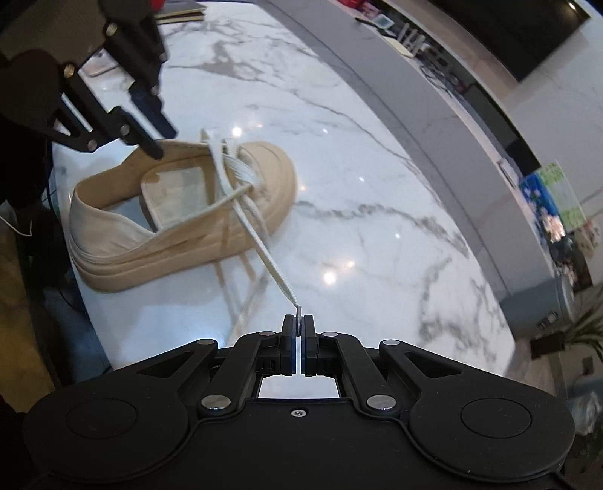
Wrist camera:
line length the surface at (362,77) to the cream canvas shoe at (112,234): 1746 mm.
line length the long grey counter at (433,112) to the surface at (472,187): 445 mm.
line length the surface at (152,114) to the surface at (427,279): 409 mm.
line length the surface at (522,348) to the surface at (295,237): 1613 mm.
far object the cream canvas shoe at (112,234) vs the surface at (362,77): The surface at (362,77).
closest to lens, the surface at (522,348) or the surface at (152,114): The surface at (152,114).
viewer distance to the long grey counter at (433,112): 1239 mm.
